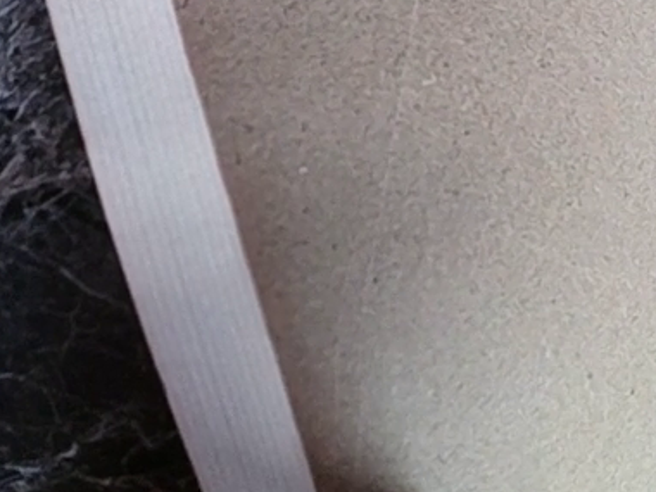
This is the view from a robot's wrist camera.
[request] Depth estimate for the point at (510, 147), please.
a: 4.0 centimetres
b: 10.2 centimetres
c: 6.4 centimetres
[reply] b
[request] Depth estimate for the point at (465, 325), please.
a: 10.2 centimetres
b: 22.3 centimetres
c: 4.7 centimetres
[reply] a
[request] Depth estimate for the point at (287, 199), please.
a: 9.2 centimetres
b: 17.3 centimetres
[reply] a
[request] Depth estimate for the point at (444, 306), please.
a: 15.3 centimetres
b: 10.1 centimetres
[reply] b
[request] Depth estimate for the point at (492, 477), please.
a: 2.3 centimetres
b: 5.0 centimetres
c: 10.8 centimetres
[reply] c
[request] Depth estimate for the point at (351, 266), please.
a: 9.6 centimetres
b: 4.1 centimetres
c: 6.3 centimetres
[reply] a
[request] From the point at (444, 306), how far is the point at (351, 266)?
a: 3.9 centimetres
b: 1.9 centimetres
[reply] b
